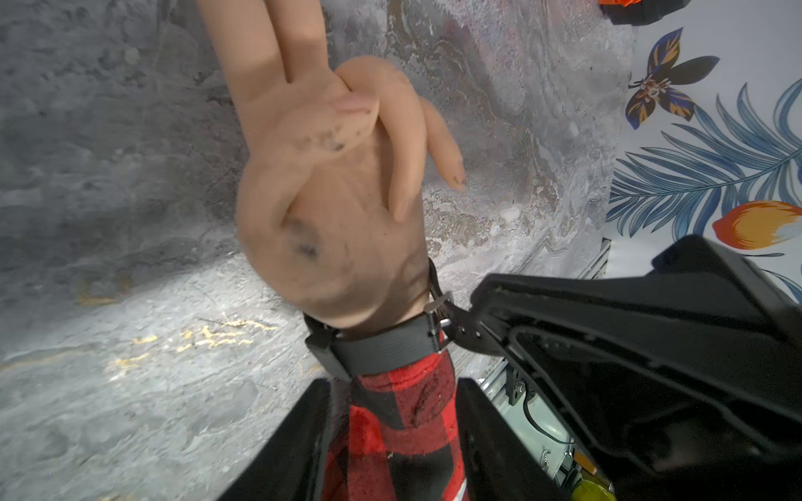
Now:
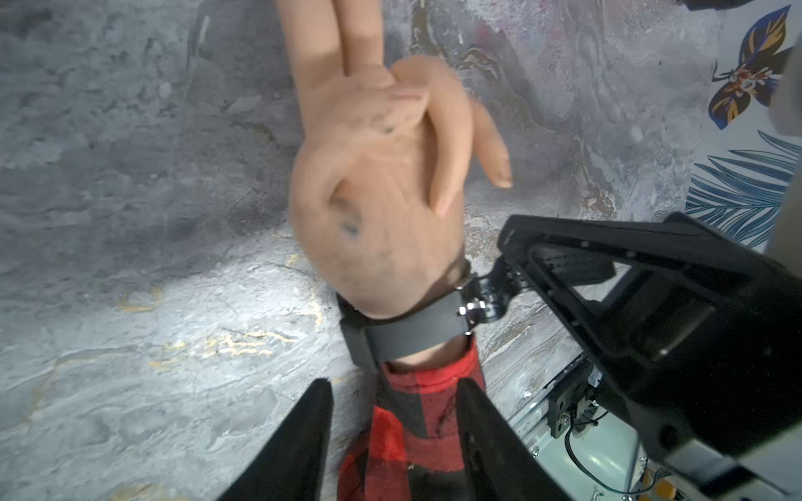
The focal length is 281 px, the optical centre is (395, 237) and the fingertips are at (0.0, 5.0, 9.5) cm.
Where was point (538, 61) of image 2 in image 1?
[497, 57]
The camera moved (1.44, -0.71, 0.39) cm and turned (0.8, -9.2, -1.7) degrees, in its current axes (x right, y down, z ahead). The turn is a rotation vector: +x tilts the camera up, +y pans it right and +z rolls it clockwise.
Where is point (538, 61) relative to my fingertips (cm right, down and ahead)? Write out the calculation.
Match in image 1: (497, 57)
Lens distortion: small
Without the rotation = (497, 57) rotated by (-0.8, 9.2, 1.7) degrees = (556, 53)
Shift in x = 556 - 538 = 18 px
Pixels from centre = 556 - 395 = 161 px
Depth = (focal length · move right - pixels from centre · move ahead) / shift = (281 · 1.44 - 161 · 0.39) / 18 = (404.64 - 62.79) / 18 = 341.85 / 18 = 19.0 cm
Right of the camera ≈ 9.8 cm
Down from the camera ≈ -11.2 cm
From the fingertips = (right, down, depth) - fingertips = (9.8, -11.2, 19.0) - (0.0, 5.0, 9.5) = (9.8, -16.2, 9.5) cm
Between the fingers? no
